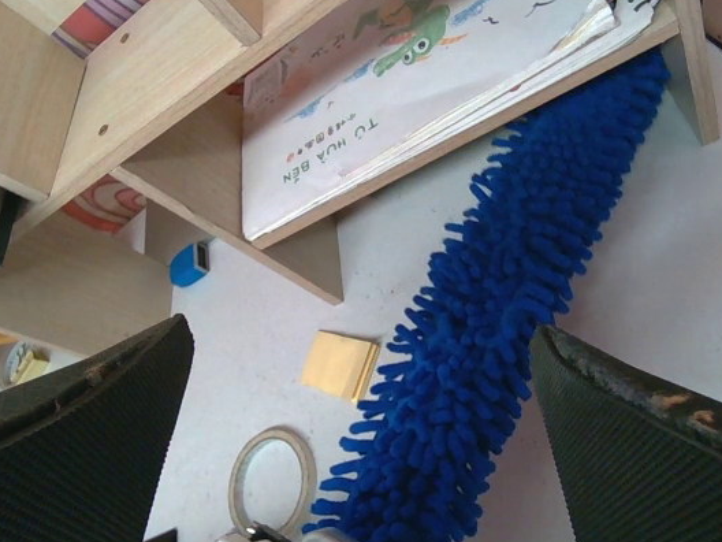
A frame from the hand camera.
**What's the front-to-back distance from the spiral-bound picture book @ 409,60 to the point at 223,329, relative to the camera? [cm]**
Depth difference is 22.0 cm.

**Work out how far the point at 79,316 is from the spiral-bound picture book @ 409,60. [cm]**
approx 41.8 cm

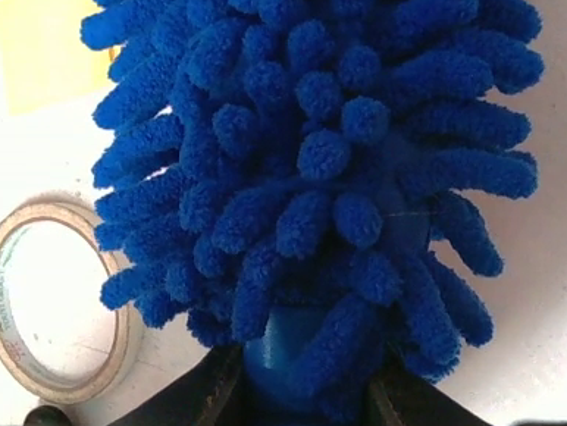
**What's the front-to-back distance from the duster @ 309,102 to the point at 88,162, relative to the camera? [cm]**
Depth difference is 16.4 cm.

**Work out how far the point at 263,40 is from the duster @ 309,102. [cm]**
approx 1.3 cm

